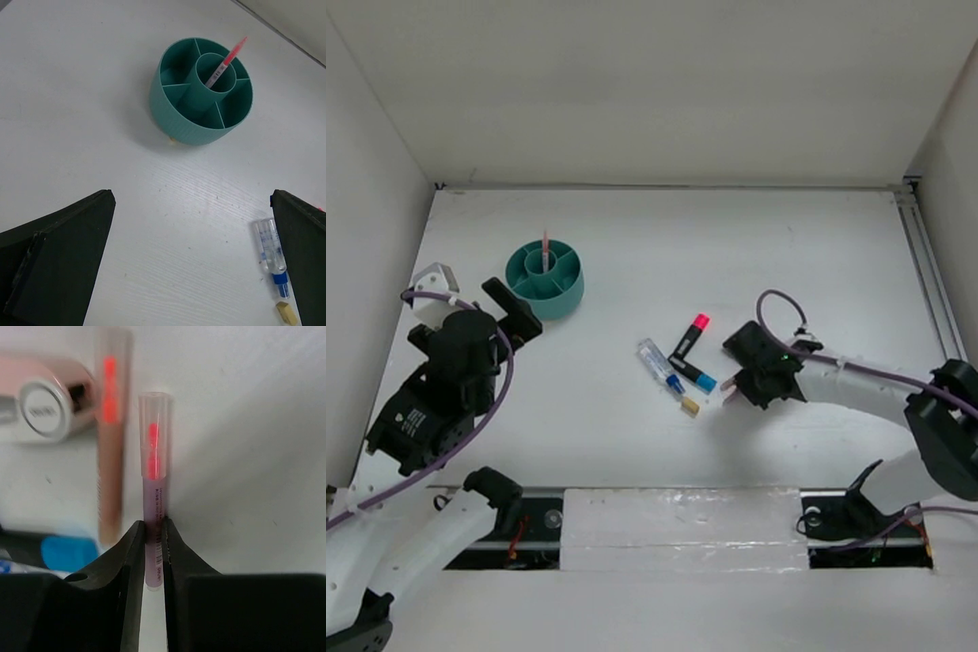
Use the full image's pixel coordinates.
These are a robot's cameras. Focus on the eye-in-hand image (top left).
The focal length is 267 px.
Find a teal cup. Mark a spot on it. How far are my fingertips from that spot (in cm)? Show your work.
Where the fingertips would meet: at (192, 195), depth ≈ 14.9 cm
Teal cup: at (181, 126), depth ≈ 37.4 cm
Forward = object depth - fingertip depth = 37.4 - 14.9 = 22.5 cm
Right of the fingertips ≈ -2.5 cm
Down from the fingertips ≈ -7.4 cm
Straight-line distance = sqrt(forward^2 + right^2 + down^2) = sqrt(22.5^2 + (-2.5)^2 + (-7.4)^2) = 23.8 cm
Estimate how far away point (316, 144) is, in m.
0.568
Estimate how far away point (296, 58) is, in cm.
61.5
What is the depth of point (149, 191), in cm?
40.4
